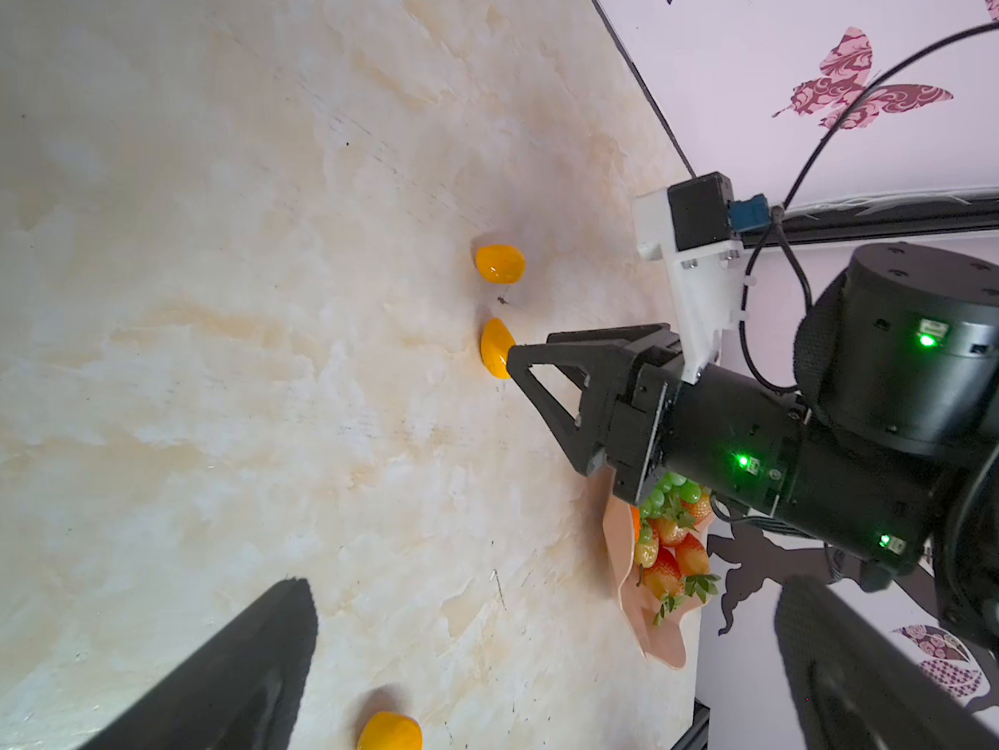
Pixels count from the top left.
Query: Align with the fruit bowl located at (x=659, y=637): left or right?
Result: Measured against the claw, the fruit bowl located at (x=659, y=637) lies right.
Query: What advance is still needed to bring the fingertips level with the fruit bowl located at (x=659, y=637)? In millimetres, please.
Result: The along-axis distance from the fingertips to the fruit bowl located at (x=659, y=637) works out to 232 millimetres.
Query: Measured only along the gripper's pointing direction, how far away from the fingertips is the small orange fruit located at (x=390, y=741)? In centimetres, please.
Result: Depth-wise, along the approach, the small orange fruit located at (x=390, y=741) lies in front of the fingers by 7 centimetres.
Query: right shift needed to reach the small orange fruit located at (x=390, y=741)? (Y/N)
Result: N
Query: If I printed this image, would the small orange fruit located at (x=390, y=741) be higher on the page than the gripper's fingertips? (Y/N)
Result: N.
